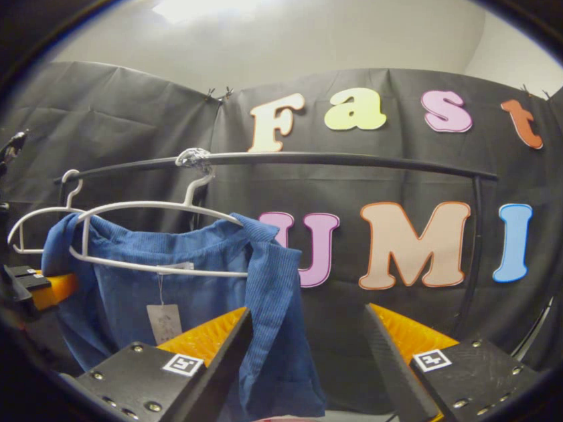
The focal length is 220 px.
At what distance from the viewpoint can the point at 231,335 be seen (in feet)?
0.337

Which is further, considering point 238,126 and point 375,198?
point 238,126

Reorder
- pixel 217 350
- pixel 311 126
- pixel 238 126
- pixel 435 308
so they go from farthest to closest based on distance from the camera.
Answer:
1. pixel 238 126
2. pixel 311 126
3. pixel 435 308
4. pixel 217 350

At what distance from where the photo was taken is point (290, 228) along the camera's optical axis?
77.4cm

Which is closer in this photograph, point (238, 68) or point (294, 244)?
point (294, 244)

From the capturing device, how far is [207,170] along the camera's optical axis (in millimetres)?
298

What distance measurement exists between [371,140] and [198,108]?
36.82 inches

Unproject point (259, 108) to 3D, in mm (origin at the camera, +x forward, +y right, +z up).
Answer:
(996, -128, 608)

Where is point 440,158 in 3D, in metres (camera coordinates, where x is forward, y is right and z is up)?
(0.566, 0.534, 0.215)

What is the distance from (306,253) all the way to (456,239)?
0.510 m

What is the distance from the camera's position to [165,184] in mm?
856

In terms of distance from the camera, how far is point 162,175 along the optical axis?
33.21 inches

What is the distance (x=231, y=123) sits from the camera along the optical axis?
105.9 centimetres

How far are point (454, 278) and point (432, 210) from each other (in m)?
0.264

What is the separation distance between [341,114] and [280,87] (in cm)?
45.3

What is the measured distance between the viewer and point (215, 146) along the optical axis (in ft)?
3.461

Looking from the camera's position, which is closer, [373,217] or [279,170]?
[373,217]

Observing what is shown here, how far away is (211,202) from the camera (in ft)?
3.253

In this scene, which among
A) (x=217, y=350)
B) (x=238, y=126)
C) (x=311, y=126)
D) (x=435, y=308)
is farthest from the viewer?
(x=238, y=126)

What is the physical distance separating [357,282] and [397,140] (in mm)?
584

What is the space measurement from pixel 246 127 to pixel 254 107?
15.8cm

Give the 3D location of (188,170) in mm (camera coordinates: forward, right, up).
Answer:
(953, -453, 225)

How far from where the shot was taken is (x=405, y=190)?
600mm
